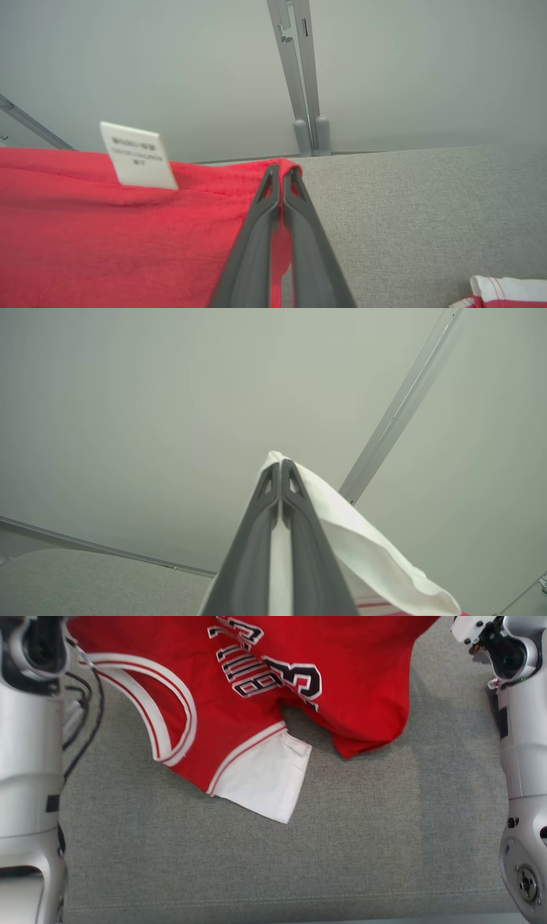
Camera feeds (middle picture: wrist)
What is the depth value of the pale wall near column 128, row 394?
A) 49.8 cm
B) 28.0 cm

A) 49.8 cm

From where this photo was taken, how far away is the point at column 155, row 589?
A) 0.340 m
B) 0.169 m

A) 0.340 m

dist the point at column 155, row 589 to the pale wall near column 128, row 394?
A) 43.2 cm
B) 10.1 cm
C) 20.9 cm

A) 43.2 cm

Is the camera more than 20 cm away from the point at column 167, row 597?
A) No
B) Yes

B) Yes

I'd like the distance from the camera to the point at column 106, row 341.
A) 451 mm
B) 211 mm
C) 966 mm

A) 451 mm

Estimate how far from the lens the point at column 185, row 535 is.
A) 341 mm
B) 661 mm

B) 661 mm

